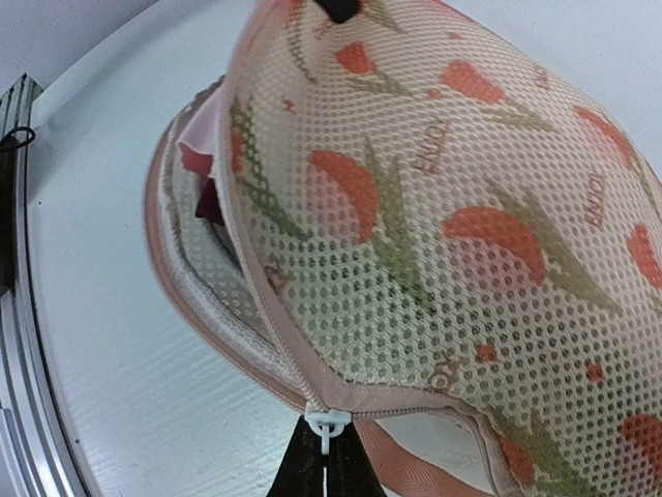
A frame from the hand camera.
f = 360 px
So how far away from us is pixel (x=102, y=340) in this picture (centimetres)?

20.2 cm

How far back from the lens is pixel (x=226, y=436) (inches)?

6.7 in

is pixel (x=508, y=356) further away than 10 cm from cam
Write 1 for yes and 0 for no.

1

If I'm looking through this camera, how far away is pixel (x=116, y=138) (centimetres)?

25.5 cm

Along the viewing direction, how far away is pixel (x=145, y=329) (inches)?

7.8 in

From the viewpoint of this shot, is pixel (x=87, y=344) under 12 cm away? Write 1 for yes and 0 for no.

0

